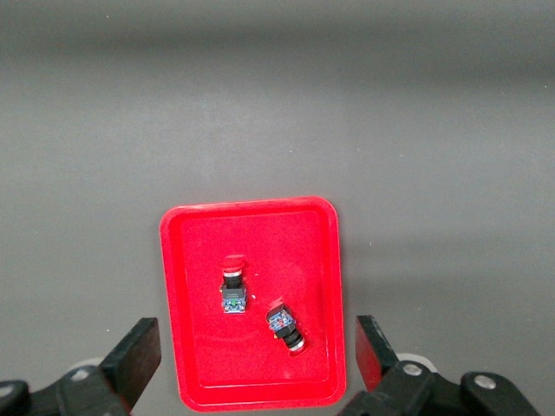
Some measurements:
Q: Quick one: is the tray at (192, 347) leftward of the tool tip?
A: Yes.
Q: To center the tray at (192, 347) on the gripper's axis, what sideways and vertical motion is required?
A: The gripper should go 0.135 m left and 0.195 m down.
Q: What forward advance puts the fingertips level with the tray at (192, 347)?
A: 0.369 m in the pointing direction.
